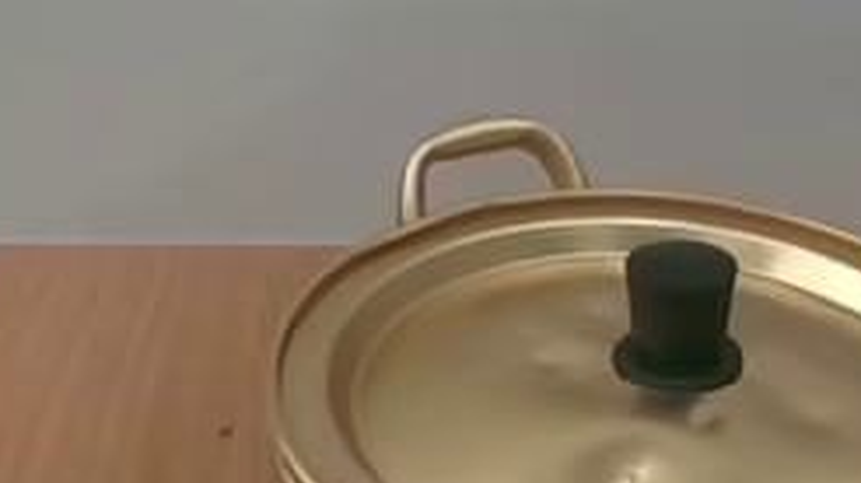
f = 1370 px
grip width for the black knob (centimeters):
2.0
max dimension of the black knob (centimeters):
3.1
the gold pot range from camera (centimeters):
26.2
